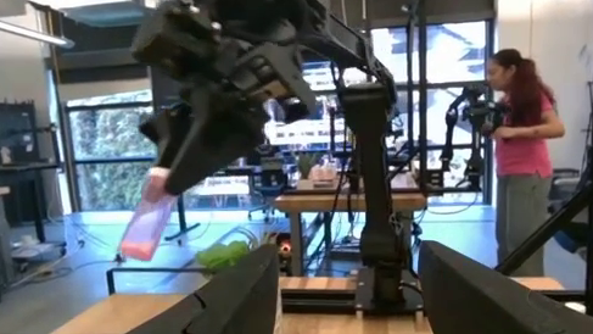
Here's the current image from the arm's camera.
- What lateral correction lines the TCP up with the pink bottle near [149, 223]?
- left: 4.9 inches
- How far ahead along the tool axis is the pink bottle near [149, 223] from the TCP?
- approximately 6.2 inches
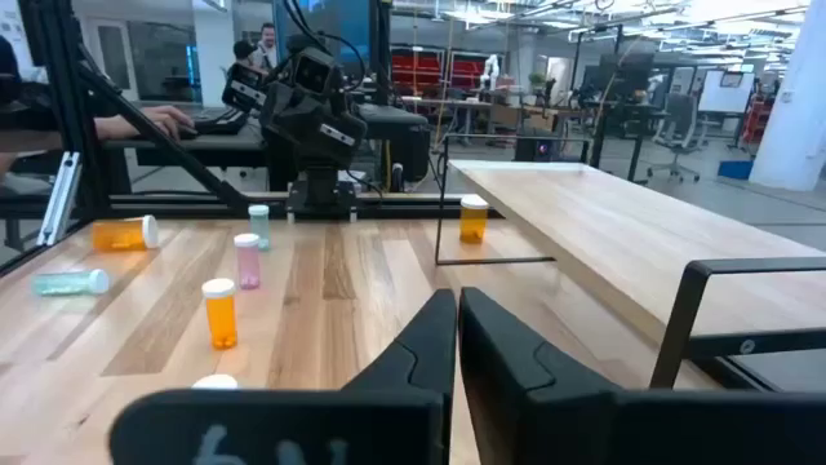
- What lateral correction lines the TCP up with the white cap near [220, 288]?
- left: 7.3 inches
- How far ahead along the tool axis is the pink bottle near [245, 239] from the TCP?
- approximately 13.5 inches
